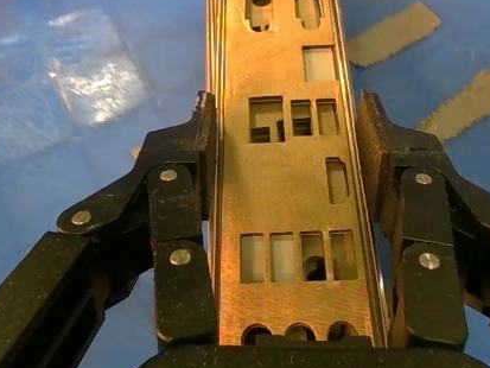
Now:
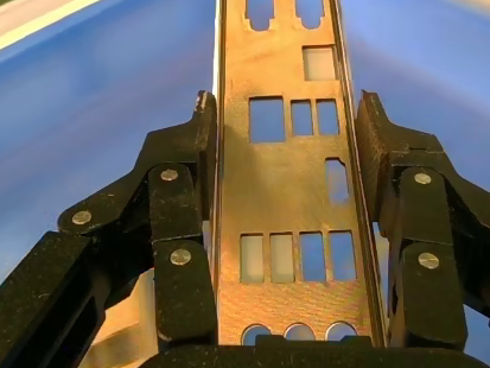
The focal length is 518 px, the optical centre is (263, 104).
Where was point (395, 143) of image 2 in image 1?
on the gripper
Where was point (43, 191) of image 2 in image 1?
out of view
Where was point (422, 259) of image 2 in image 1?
on the gripper
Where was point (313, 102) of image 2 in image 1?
moved
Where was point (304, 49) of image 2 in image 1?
moved
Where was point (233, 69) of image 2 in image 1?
moved
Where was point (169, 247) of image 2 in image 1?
on the gripper
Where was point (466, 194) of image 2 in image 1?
on the gripper
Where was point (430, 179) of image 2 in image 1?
on the gripper
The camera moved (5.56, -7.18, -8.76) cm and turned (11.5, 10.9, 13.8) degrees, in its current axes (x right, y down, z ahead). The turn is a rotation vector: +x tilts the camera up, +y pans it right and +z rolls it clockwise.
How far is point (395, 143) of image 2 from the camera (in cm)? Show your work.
In image 1: it moves with the camera, so can't triangulate
Depth ≈ 13.4 cm
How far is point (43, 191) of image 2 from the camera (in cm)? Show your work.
In image 1: out of view, so can't triangulate
Depth ≈ 35.0 cm
